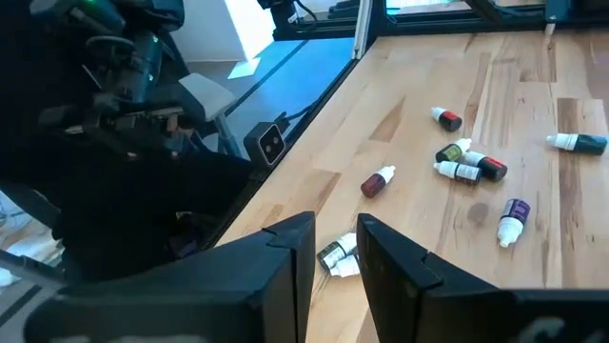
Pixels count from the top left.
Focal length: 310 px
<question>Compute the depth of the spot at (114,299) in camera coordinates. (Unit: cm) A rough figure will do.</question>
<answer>4 cm</answer>
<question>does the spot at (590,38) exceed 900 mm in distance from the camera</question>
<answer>No</answer>
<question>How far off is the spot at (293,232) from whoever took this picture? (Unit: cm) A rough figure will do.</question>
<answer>8 cm</answer>
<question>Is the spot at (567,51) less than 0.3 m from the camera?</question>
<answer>No</answer>
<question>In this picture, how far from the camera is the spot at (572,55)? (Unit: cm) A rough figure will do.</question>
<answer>45 cm</answer>
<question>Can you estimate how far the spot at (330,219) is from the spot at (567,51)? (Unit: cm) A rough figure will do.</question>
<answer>45 cm</answer>
